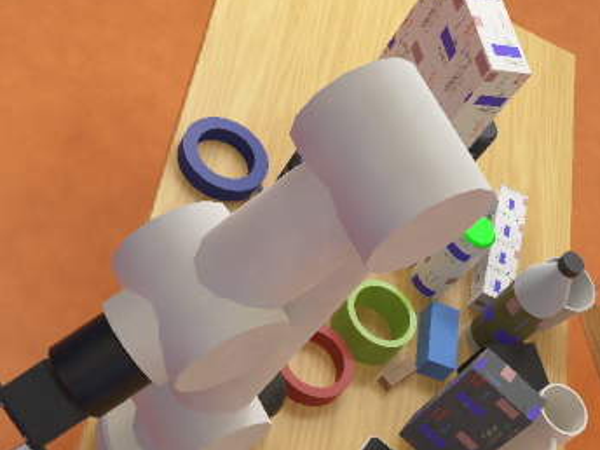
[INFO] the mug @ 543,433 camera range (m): 1.32
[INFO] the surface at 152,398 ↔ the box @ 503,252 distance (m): 0.61
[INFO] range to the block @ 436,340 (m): 1.41
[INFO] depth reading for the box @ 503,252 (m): 1.53
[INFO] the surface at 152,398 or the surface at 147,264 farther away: surface at 152,398
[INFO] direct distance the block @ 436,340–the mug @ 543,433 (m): 0.18
